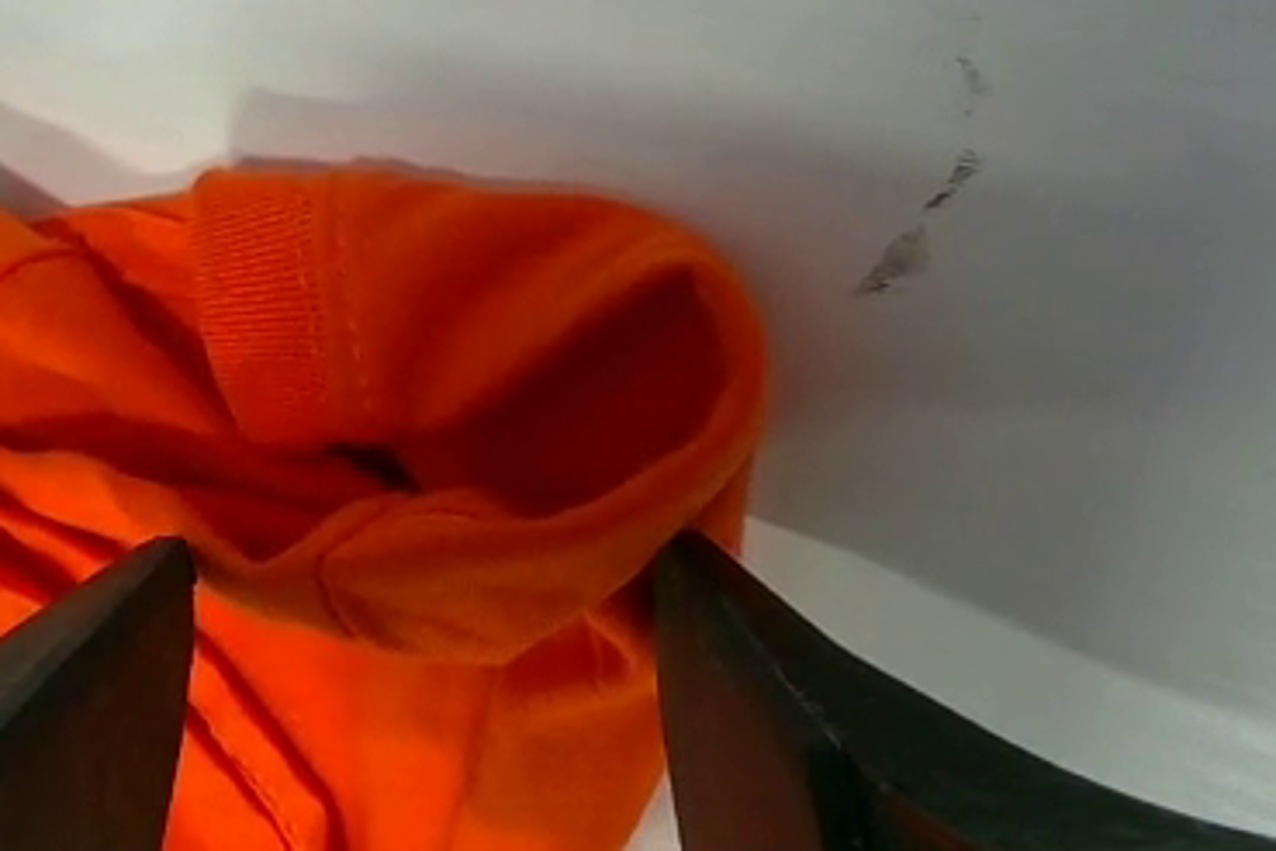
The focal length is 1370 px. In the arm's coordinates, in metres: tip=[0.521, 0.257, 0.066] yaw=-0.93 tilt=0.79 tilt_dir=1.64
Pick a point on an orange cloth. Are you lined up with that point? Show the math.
Orange cloth: pixel (420, 406)
Spot straight below the gripper: (422, 560)
Offset right in the picture ≈ -0.009 m
Offset up in the picture ≈ 0.012 m
Picture right, in the arm's axes = (cos(yaw), sin(yaw)) = (cos(-0.93), sin(-0.93)) = (0.598, -0.802)
Picture up, in the arm's axes = (-sin(yaw), cos(yaw)) = (0.802, 0.598)
Move = offset right × picture right + offset up × picture up = -0.009 × (0.598, -0.802) + 0.012 × (0.802, 0.598) = (0.004, 0.014) m
Target = tip + move = (0.521, 0.257) + (0.004, 0.014) = (0.525, 0.271) m
Length of the move = √(0.004² + 0.014²) = 0.015 m
Lined up (within 0.02 m)? 0.015 < 0.02, so yes
